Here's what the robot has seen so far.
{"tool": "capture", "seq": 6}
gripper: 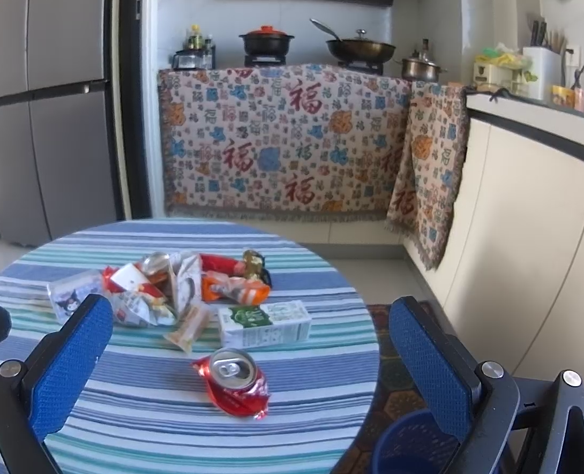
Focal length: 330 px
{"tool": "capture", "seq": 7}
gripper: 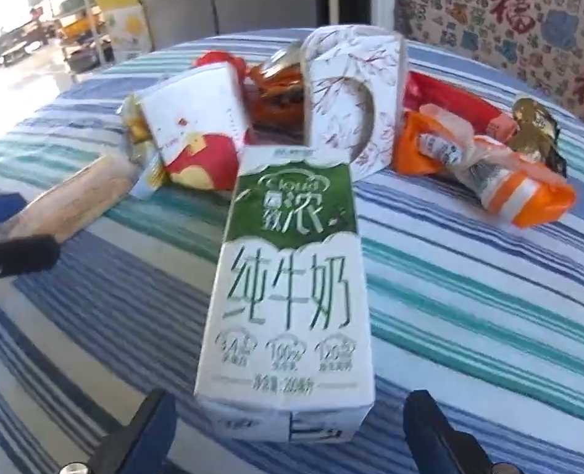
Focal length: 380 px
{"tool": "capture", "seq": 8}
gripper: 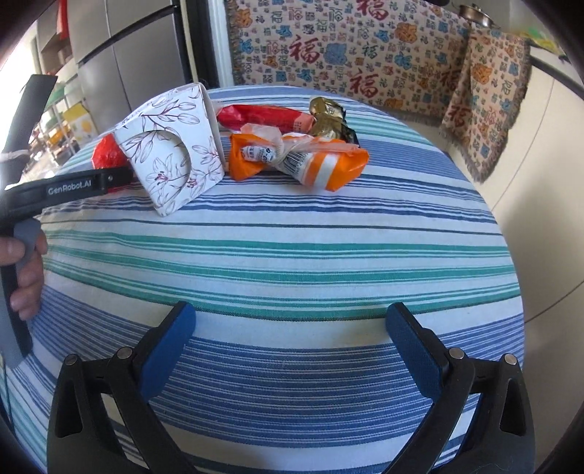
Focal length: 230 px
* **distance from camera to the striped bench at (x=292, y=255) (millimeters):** 136
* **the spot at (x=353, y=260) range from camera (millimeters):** 133
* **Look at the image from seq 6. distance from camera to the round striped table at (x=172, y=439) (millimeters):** 280
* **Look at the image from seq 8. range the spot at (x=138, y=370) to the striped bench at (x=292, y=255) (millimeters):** 103
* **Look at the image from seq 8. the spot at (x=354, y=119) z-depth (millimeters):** 256
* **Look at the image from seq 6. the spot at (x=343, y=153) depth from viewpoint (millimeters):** 1227
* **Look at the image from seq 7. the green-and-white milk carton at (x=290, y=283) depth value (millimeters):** 119
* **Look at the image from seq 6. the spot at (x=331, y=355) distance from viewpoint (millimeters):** 422
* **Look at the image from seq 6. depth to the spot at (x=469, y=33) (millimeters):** 1090
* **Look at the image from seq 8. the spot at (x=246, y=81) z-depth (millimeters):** 770
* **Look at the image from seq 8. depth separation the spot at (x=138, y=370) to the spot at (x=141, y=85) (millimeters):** 674
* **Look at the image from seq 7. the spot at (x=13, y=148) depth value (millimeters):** 304
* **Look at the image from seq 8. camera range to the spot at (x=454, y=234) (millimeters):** 146
